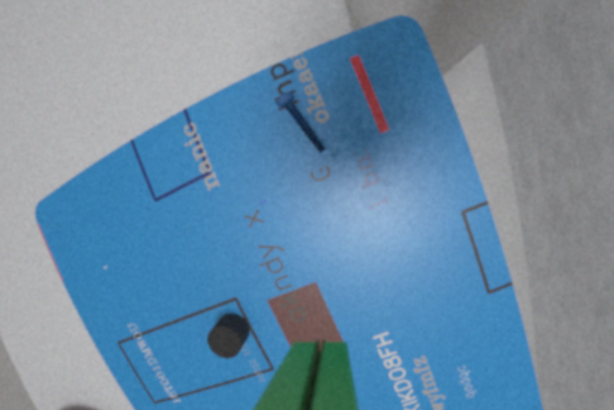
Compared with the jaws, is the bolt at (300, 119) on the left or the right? I'd say left.
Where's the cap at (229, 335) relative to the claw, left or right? Left!
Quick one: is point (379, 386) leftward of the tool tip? no
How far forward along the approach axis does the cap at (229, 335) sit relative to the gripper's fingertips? Around 21.4 centimetres forward.
